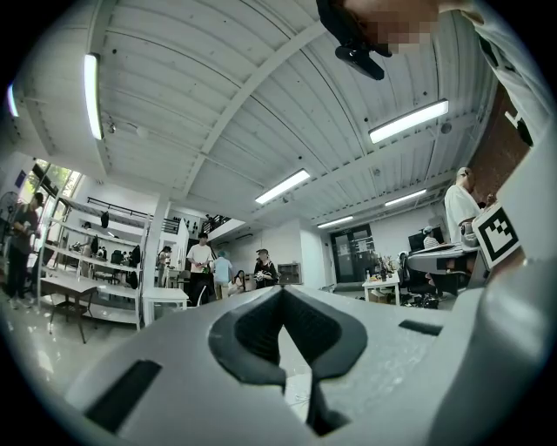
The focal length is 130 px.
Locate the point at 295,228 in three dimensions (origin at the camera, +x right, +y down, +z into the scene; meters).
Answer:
(0.560, 0.244, 4.461)

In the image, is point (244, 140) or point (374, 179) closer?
point (244, 140)

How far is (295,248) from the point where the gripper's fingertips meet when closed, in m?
4.26

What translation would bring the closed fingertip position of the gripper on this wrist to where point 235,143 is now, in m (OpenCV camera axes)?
(-0.665, -1.234, 1.653)

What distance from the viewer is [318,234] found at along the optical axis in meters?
5.23

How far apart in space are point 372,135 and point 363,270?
528.1 cm

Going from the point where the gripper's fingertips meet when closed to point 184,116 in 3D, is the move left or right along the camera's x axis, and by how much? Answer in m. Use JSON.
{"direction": "left", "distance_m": 1.229}

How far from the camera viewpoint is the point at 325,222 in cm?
430.4

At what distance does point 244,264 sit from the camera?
5.54 m

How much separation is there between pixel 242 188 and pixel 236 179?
1.034 feet

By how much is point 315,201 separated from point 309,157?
5.659ft

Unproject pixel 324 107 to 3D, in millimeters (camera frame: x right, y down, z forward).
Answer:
(567, -1435, 1303)

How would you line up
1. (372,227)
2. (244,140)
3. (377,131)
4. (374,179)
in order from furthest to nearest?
(372,227)
(374,179)
(244,140)
(377,131)

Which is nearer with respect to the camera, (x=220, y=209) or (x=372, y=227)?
(x=220, y=209)

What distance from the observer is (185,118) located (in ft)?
4.07

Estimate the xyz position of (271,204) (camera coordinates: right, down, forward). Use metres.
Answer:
(-0.216, -0.470, 3.545)

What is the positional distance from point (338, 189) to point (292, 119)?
214.3 centimetres

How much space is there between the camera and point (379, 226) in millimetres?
4775

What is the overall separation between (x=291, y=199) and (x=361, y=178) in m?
1.70

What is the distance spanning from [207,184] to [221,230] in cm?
297.6

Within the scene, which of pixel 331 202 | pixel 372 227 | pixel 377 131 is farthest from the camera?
pixel 372 227

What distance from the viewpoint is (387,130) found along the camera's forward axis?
114.0 centimetres

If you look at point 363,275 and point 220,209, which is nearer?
point 220,209

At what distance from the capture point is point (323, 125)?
1.54 meters

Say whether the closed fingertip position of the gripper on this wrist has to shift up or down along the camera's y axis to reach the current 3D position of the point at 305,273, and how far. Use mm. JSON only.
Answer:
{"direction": "down", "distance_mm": 1567}

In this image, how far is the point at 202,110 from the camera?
3.954 ft

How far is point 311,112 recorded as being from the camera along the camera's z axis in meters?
1.38
